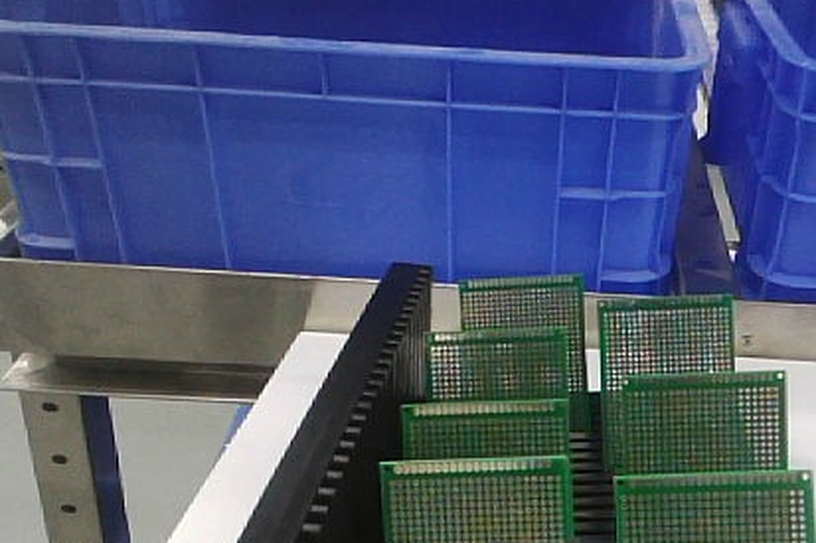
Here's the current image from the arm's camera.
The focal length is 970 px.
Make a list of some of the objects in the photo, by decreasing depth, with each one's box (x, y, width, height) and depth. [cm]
green circuit board: [599, 296, 136, 172]; 42.8 cm
green circuit board: [427, 328, 144, 73]; 40.7 cm
green circuit board: [614, 371, 174, 103]; 35.4 cm
green circuit board: [401, 399, 168, 61]; 34.4 cm

